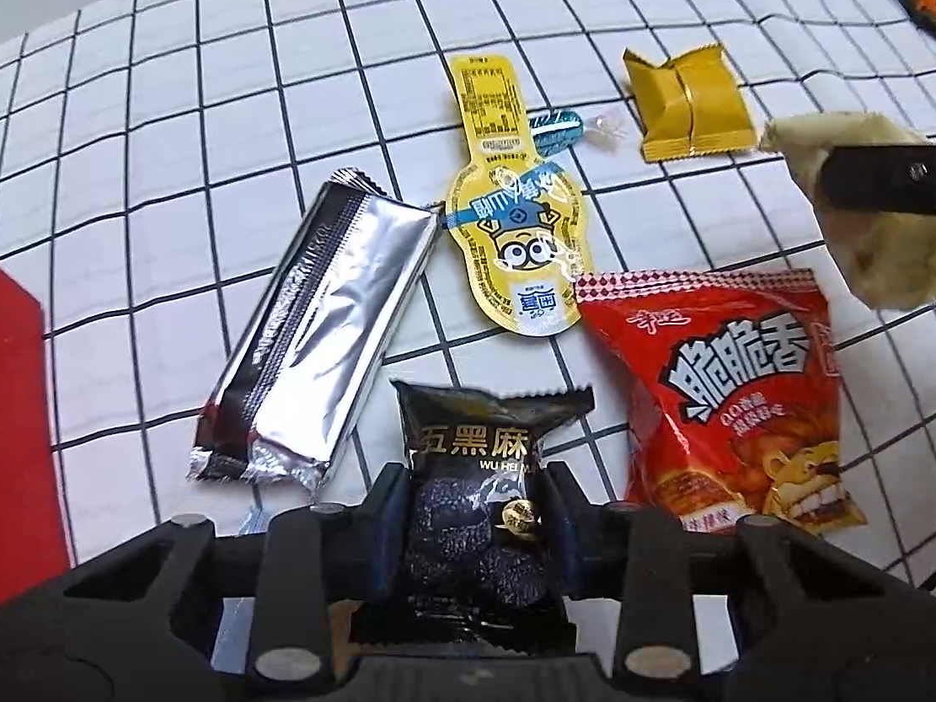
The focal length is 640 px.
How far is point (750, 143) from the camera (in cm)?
26.3
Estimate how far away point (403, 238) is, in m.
0.216
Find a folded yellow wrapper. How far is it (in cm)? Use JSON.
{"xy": [688, 104], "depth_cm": 25.2}
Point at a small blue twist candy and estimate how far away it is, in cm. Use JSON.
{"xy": [558, 130], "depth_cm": 24.9}
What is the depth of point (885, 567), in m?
0.200
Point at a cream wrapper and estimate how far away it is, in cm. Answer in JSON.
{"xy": [895, 248], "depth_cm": 14.8}
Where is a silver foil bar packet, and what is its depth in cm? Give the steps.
Pixel: (313, 324)
Opposite edges: (245, 481), (391, 197)
Apparent size = √((391 − 245)² + (481 − 197)²) = 319 px
Physical size ≈ 10.9 cm
Depth = focal length × physical size / apparent size = 640 × 10.9 / 319 = 21.9 cm
